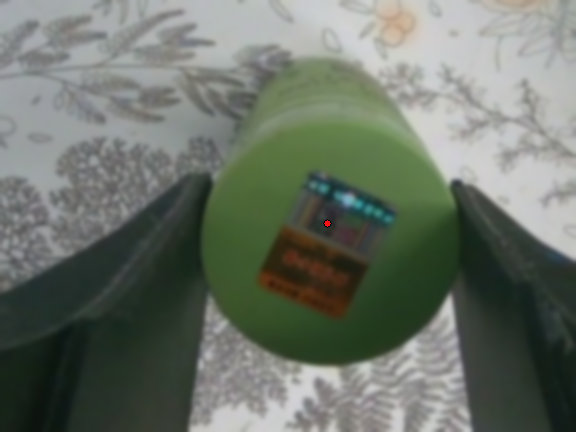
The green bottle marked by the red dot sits 129 mm from the camera.
